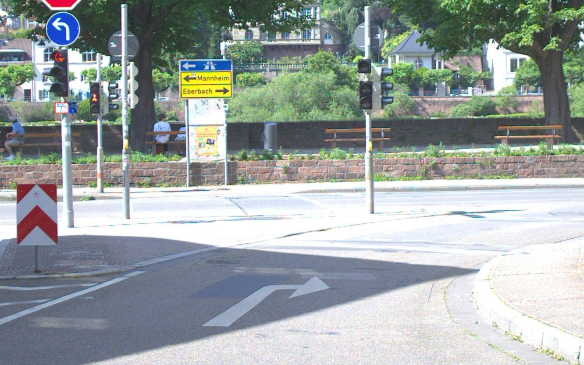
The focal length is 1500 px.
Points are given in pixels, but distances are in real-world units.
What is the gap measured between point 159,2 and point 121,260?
96.5 ft

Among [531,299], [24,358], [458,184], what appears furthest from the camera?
[458,184]

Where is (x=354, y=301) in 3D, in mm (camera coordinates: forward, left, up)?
(15961, -663, -1257)

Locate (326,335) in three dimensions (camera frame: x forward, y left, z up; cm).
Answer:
(1309, -30, -133)

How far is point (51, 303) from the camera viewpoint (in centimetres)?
1550

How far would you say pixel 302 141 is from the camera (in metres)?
52.6

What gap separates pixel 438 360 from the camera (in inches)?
447

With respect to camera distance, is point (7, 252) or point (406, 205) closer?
point (7, 252)

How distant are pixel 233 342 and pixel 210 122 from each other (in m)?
30.4

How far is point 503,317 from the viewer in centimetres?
1402

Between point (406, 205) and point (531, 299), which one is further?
point (406, 205)

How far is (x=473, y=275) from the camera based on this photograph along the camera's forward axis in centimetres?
1898

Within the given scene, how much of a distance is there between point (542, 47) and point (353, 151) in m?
9.16

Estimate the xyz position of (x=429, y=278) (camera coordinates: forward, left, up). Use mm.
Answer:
(18371, -1678, -1173)

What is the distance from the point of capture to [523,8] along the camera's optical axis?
48.8 meters

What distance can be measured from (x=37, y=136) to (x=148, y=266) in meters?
25.5

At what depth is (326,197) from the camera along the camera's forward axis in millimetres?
35165

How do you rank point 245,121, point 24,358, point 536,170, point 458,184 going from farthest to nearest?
point 245,121
point 536,170
point 458,184
point 24,358

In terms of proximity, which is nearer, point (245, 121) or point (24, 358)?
point (24, 358)

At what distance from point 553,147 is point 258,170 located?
8.94 m

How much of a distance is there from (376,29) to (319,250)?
8561mm

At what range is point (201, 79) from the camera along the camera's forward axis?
139 ft

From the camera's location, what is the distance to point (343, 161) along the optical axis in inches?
1701
